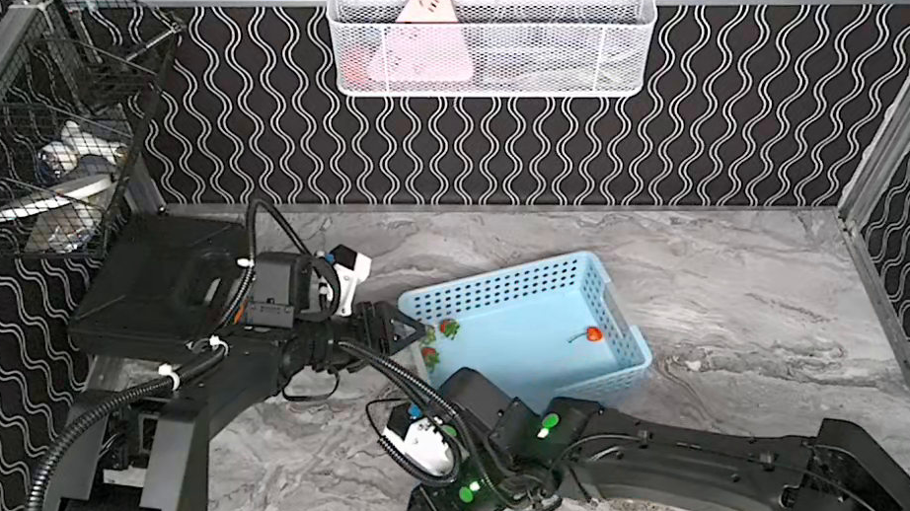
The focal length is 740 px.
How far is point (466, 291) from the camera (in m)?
1.039
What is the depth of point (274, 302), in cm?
76.9
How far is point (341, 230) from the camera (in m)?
1.208
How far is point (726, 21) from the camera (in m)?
1.016
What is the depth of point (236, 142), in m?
1.173
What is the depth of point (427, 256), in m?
1.165
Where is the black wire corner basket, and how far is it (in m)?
(60, 104), 1.025 m
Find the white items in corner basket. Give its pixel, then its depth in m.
(79, 168), 0.882 m
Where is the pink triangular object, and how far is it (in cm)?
(425, 42), 87.4 cm
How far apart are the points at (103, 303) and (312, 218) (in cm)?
34.3
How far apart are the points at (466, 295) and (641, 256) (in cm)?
31.2
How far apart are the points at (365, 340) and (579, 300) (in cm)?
39.3
